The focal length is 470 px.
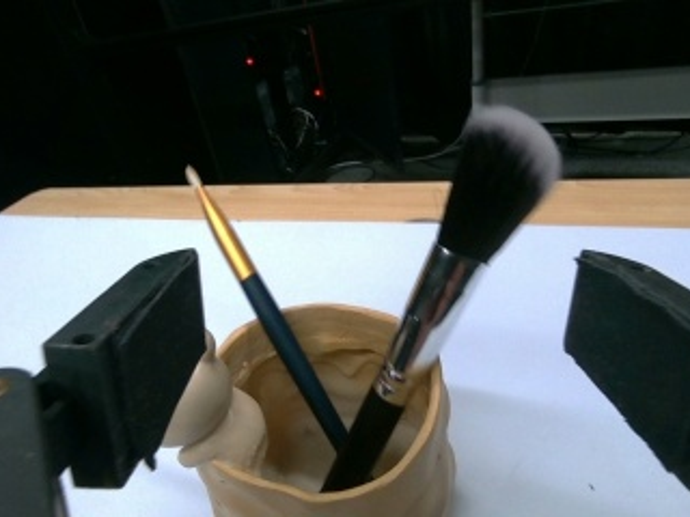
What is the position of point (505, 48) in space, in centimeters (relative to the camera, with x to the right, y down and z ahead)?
(49.9, -65.3, 144.9)

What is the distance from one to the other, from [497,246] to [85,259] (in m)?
0.38

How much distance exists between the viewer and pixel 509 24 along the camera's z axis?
1.41 metres

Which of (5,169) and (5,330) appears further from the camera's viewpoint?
(5,169)

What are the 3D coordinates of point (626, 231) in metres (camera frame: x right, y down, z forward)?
(0.171, -0.016, 0.283)

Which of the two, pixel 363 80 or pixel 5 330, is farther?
pixel 363 80

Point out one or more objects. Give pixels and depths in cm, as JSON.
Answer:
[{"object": "brush", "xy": [447, 281], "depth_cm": 11.9}]

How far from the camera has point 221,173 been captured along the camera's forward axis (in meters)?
1.60

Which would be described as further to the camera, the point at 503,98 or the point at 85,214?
the point at 503,98

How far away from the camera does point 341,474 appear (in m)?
0.14

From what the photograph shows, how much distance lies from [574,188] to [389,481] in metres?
0.33

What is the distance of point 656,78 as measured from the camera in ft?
4.37

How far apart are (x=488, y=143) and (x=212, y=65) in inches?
59.03

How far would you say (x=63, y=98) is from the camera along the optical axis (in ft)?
4.17

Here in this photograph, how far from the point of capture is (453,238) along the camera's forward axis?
11.7 centimetres

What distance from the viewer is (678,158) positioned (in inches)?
65.74

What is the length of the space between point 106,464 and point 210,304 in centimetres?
24.9

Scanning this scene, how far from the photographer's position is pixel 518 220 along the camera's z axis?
0.369ft
